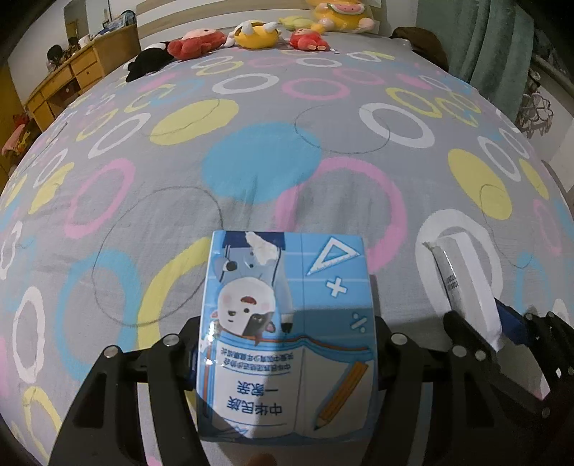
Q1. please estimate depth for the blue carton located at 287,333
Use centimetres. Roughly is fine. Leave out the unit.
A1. 7

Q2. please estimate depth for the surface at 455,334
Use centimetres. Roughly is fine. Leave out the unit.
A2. 10

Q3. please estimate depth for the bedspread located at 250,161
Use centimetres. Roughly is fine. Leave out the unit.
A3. 17

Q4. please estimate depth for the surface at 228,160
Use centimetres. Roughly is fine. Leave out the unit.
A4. 18

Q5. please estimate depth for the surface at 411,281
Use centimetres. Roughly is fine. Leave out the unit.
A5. 12

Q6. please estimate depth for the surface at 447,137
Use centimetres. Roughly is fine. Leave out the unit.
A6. 21

